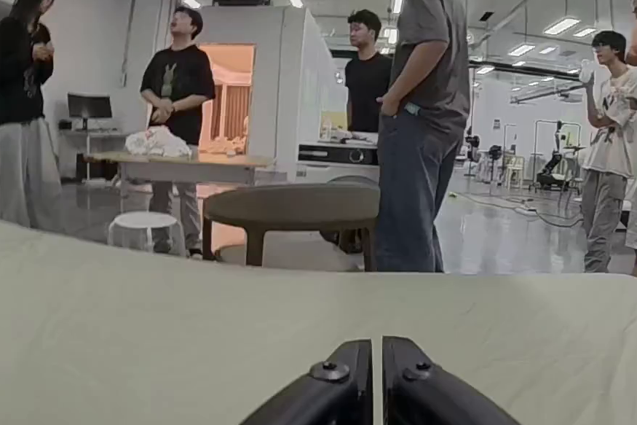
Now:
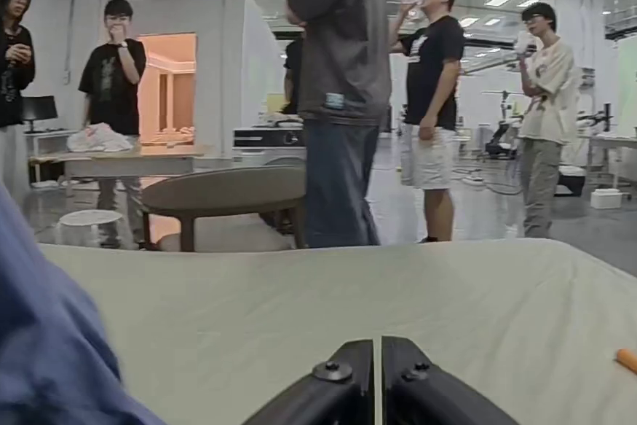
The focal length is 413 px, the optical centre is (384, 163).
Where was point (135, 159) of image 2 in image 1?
[194, 165]
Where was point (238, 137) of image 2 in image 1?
[302, 151]
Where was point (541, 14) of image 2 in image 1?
[608, 43]
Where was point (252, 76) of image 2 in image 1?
[308, 92]
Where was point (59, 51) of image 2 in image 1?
[116, 54]
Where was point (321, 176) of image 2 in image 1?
[395, 196]
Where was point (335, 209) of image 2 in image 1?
[407, 232]
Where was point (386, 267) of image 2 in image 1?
[474, 298]
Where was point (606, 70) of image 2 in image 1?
out of view
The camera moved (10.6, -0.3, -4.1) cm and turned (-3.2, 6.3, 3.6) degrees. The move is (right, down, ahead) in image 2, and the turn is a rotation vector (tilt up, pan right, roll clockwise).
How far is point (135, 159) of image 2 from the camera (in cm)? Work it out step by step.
In image 1: (194, 165)
Lens distortion: too large to triangulate
Depth by eye ≈ 184.5 cm
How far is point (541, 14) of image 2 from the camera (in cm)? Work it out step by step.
In image 1: (608, 43)
Lens distortion: too large to triangulate
Depth by eye ≈ 243.9 cm
